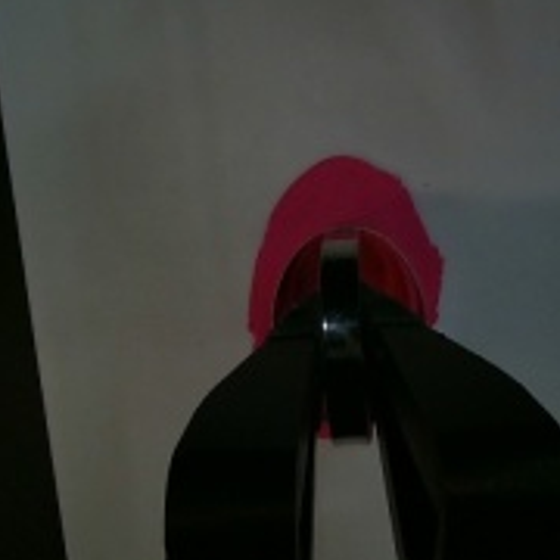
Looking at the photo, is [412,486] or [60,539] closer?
[412,486]

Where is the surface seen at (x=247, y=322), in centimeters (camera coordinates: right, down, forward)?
(-1.4, 1.4, 22.3)

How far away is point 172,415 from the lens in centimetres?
23.0

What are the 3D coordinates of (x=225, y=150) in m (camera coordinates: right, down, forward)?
(-0.024, -0.043, 0.219)

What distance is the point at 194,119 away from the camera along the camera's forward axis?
0.219 metres

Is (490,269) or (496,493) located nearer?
(496,493)

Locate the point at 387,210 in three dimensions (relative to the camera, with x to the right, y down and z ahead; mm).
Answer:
(48, -23, 214)

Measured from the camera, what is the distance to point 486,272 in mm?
212

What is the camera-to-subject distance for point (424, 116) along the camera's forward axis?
0.211 metres

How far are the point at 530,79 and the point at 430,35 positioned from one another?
47mm

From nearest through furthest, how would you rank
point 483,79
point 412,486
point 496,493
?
1. point 496,493
2. point 412,486
3. point 483,79

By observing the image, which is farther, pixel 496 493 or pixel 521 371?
pixel 521 371

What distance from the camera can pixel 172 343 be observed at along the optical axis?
22.7cm

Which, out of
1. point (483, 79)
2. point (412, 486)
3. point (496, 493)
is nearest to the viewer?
point (496, 493)

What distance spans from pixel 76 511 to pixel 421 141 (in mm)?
205

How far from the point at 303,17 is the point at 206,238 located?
8.5cm

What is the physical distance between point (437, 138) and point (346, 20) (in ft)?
0.184

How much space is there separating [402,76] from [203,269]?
0.110 m

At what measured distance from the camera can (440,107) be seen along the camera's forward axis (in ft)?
0.689

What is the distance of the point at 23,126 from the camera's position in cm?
22.6

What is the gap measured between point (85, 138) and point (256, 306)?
0.316 ft

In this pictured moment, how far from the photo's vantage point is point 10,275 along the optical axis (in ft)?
0.762

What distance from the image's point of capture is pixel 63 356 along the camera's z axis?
0.761 ft
